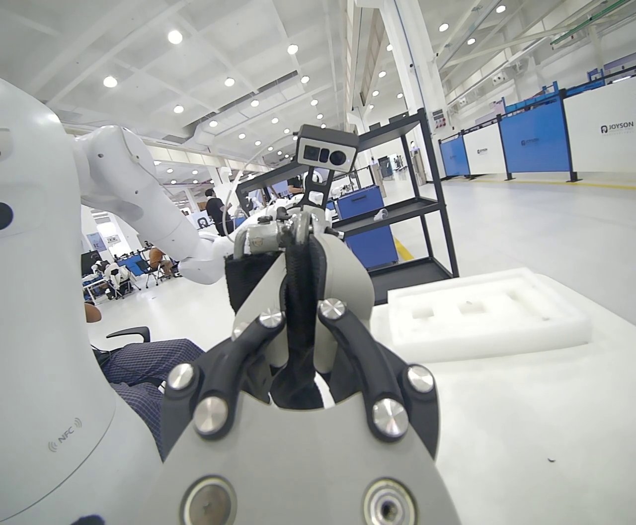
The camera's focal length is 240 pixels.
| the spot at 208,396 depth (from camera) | 2.5 inches |
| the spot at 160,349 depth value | 41.0 inches |
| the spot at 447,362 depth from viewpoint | 15.3 inches |
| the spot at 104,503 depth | 9.3 inches |
